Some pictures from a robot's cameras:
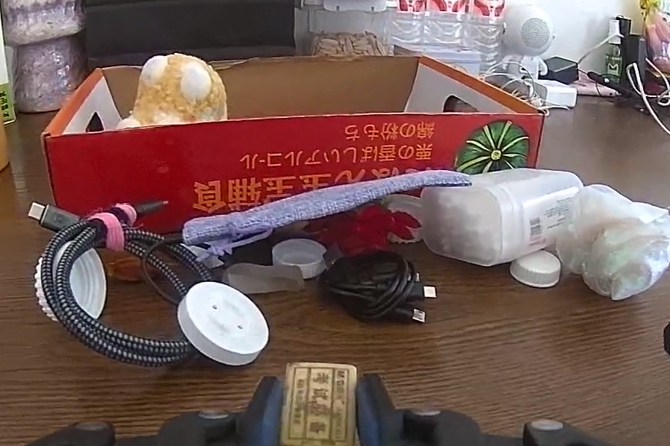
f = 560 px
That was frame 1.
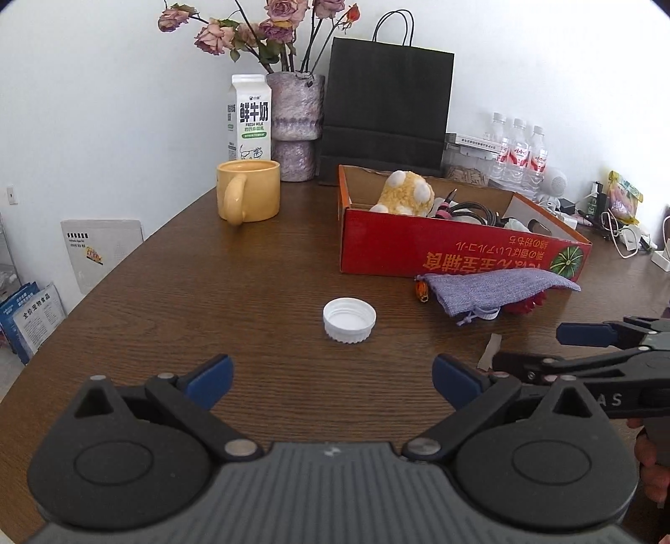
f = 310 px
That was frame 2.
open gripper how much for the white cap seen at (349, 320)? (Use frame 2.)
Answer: 1.6 inches
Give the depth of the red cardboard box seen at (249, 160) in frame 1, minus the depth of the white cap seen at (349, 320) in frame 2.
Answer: 3.6 inches
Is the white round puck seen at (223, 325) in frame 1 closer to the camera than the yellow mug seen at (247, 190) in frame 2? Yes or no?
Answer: Yes
